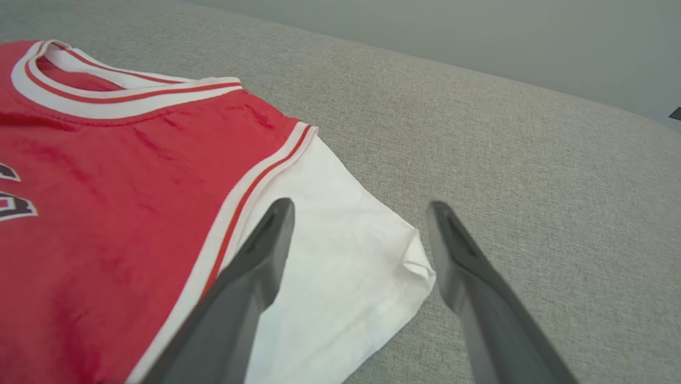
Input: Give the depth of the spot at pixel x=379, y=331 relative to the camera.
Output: 0.162 m
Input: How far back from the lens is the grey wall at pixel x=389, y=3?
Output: 0.480 m
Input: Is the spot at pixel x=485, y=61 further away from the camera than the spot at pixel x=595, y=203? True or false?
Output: true
